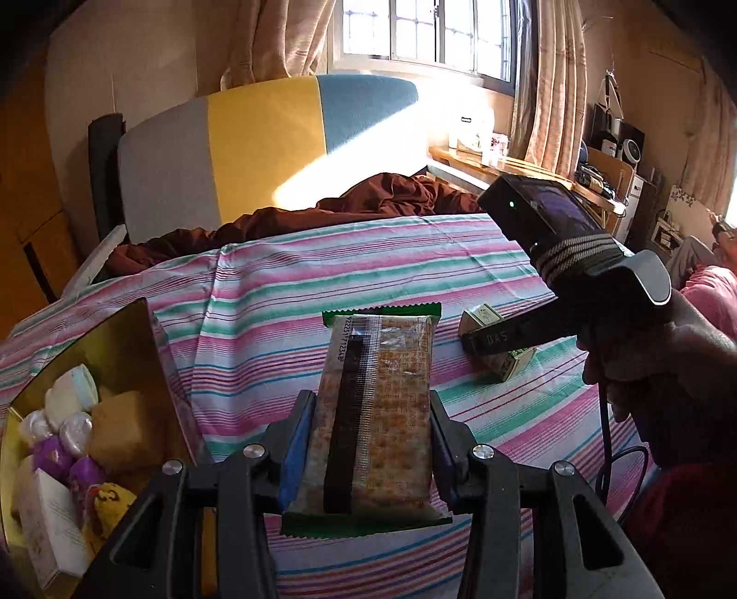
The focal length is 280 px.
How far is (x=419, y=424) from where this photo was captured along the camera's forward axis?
3.68 inches

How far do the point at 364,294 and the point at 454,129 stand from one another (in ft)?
4.130

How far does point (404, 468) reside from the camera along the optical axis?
0.083 meters

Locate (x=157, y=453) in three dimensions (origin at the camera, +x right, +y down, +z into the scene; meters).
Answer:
(-0.158, 0.099, 0.153)

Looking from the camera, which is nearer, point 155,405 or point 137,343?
point 155,405

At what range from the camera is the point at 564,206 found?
5.11 inches

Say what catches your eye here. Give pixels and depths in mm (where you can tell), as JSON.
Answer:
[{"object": "wooden sill", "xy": [507, 166], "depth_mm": 926}, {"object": "brown blanket", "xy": [369, 198], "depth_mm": 574}, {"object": "gold-lined box", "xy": [111, 332]}, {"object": "striped bedsheet", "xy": [277, 286], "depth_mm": 317}, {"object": "cracker packet", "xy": [378, 415], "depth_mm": 97}]

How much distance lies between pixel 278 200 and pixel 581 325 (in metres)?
0.938

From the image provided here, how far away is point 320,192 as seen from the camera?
0.885 m

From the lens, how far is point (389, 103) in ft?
2.606

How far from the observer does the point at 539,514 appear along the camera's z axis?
0.183ft

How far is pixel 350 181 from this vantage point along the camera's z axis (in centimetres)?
89.7

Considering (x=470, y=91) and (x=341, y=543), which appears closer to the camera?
(x=341, y=543)

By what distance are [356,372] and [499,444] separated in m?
0.141

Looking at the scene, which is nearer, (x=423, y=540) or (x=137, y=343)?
(x=423, y=540)

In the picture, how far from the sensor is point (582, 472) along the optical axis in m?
0.147

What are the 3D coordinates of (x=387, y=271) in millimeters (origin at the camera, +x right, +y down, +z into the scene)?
(26, -63, 348)

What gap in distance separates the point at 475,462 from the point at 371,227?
1.378 feet
